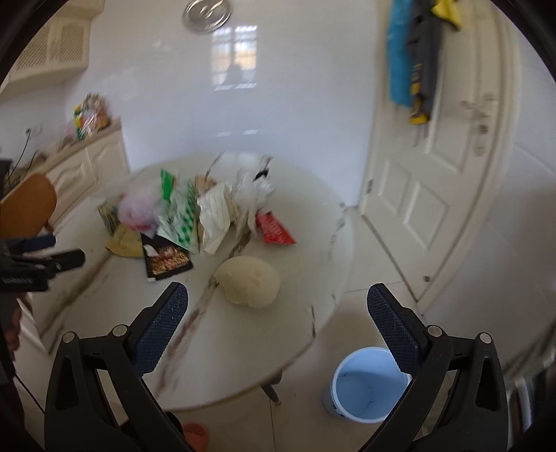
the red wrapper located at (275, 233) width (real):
28 millimeters.
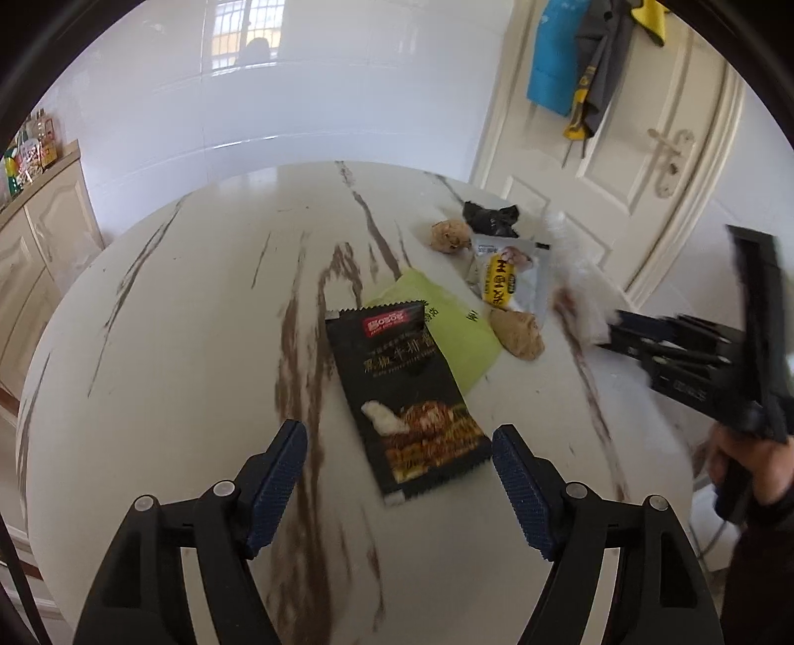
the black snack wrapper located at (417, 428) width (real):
52 millimeters.
